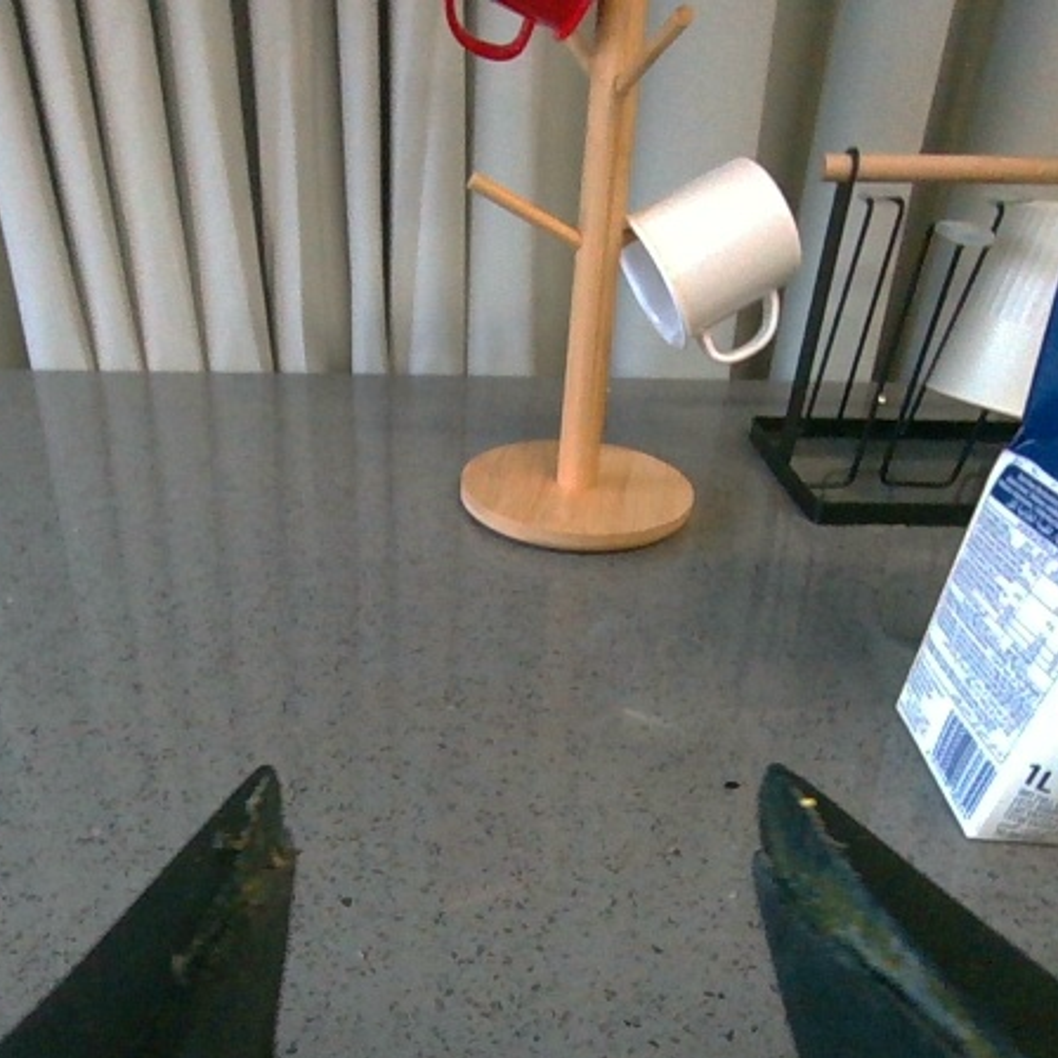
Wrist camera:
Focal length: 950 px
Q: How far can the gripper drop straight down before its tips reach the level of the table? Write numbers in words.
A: Fifteen centimetres
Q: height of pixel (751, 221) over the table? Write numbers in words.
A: Fifteen centimetres
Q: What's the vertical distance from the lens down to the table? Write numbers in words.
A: Twenty-two centimetres
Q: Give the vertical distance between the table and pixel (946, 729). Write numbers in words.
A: Two centimetres
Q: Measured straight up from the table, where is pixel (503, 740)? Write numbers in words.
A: Zero centimetres
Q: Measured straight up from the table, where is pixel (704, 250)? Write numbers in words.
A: Fourteen centimetres
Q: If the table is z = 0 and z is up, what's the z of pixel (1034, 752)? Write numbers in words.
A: Four centimetres
